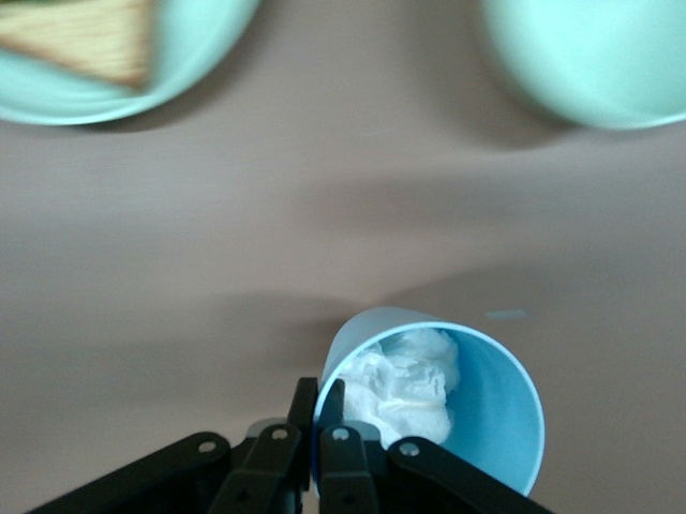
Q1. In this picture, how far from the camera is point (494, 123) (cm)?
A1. Seen from the camera, point (494, 123) lies at a depth of 23.4 cm.

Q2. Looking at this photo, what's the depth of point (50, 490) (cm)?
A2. Seen from the camera, point (50, 490) lies at a depth of 25.6 cm.

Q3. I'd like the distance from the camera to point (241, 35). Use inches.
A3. The depth of point (241, 35) is 8.6 in.

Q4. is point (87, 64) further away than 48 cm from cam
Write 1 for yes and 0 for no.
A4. 0

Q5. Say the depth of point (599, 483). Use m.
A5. The camera is separated from point (599, 483) by 0.280 m.

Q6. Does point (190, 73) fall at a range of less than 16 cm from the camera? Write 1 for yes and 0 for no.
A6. 0

